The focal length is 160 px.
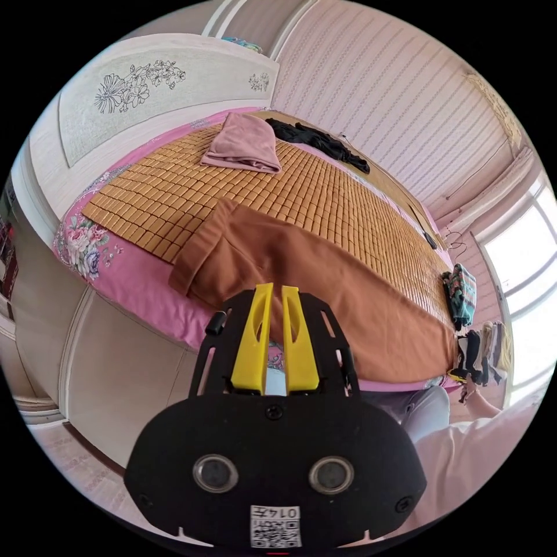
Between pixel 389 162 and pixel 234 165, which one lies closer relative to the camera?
pixel 234 165

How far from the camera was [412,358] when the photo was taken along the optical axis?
35.1cm

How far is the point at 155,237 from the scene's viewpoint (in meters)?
0.255

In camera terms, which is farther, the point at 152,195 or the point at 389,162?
the point at 389,162

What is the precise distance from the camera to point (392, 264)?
19.56 inches

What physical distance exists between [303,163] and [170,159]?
508mm

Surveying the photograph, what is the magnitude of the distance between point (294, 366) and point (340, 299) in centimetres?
28.4

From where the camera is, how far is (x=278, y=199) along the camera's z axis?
0.408m

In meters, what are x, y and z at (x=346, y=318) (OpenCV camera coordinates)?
(0.140, 0.071, 0.318)

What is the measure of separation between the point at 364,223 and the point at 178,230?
0.577 metres

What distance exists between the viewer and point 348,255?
364 mm

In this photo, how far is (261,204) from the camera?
1.241 ft

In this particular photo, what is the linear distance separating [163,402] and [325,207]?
39.03 inches

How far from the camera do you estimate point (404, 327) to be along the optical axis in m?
0.382

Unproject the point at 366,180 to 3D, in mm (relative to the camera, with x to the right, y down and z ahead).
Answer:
(548, -646, 811)

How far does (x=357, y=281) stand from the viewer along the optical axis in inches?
14.24

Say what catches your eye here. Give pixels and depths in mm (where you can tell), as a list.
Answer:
- brown pants (325, 278)
- bamboo mat (174, 191): 310 mm
- black garment (319, 141): 712 mm
- folded pink garment (241, 145): 397 mm
- headboard (145, 87)

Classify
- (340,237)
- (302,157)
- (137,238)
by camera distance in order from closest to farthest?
(137,238), (340,237), (302,157)
